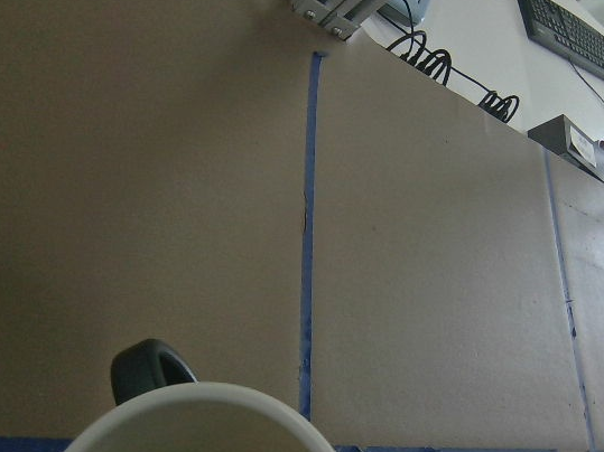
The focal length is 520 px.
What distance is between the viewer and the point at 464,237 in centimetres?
54.7

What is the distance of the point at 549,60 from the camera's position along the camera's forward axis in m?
1.125

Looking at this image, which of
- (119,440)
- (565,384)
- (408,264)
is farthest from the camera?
(565,384)

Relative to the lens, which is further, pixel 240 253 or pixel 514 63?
pixel 514 63

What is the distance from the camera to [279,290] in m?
0.385

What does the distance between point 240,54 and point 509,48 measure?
76.6 cm

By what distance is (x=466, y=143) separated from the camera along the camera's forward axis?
1.980 ft

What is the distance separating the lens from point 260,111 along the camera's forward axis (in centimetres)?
42.4

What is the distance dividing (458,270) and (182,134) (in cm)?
30.9

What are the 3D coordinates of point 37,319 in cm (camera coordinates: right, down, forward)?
(-14.3, 5.1, 28.4)

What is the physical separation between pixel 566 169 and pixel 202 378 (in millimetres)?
646

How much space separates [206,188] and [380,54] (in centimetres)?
27.6

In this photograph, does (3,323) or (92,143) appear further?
(92,143)

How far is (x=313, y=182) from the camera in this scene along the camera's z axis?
43.7cm

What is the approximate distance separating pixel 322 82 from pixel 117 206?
233 mm

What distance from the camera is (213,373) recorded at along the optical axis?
335 millimetres

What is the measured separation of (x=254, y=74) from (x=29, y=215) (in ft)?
0.699

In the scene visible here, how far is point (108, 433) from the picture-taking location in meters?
0.144

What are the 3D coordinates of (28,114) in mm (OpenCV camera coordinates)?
(-161, -66, 314)

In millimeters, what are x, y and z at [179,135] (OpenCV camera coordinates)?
(-86, -64, 373)

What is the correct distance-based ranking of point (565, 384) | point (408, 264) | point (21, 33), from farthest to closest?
1. point (565, 384)
2. point (408, 264)
3. point (21, 33)

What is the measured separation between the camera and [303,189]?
0.429 meters
